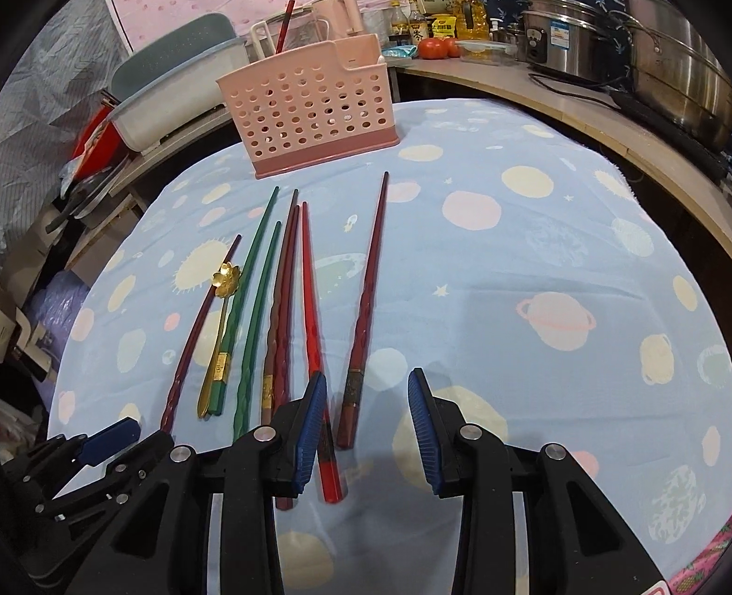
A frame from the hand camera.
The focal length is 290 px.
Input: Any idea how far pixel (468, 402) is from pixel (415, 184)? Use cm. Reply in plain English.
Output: They're about 19.4 centimetres apart.
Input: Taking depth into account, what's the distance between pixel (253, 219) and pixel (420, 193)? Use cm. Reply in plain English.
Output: My estimate is 16.1 centimetres.
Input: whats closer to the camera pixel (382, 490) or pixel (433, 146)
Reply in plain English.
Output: That's pixel (382, 490).
